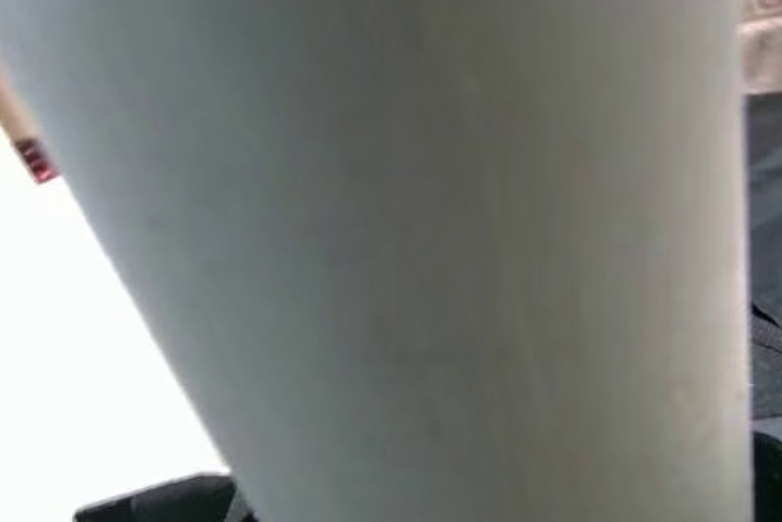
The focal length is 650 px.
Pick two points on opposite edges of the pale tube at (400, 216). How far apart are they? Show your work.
Real size ≈ 5.6 cm
Endpoints: (85, 216), (744, 216)
Size in the image = 744 - 85 = 659 px
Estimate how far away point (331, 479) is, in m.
0.057
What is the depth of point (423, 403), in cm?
5.2
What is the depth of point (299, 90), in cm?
4.2
